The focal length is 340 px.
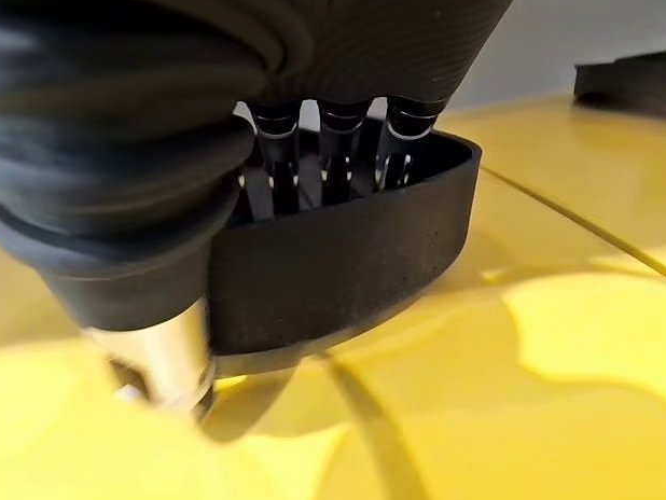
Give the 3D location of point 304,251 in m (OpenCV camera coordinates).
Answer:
(-0.008, 0.001, 0.096)

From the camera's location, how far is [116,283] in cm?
6.2

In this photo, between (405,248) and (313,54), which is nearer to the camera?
(313,54)

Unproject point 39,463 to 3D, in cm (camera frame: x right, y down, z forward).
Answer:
(-11.0, 8.0, 11.8)

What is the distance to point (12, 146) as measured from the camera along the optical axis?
45mm

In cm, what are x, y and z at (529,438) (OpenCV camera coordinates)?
(6.3, 6.0, 10.9)

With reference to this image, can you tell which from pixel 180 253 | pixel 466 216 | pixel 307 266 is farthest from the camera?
pixel 466 216

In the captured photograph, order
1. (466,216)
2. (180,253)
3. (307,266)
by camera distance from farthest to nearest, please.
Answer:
(466,216)
(307,266)
(180,253)

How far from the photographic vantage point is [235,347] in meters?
0.107

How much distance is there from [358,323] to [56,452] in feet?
0.410

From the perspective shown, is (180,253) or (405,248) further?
(405,248)

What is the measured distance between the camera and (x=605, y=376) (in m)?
0.116

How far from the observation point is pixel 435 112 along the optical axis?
11.7 centimetres

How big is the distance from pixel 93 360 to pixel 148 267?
13.4cm

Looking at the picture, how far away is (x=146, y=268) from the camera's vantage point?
6.0 centimetres

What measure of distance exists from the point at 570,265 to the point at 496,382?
74mm

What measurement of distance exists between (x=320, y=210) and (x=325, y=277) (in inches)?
0.84

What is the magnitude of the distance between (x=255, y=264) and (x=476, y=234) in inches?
5.48

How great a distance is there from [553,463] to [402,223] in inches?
3.43

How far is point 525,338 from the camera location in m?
0.129

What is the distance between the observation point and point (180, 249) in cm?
6.3

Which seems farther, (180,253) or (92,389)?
(92,389)

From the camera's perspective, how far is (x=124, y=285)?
2.48 inches
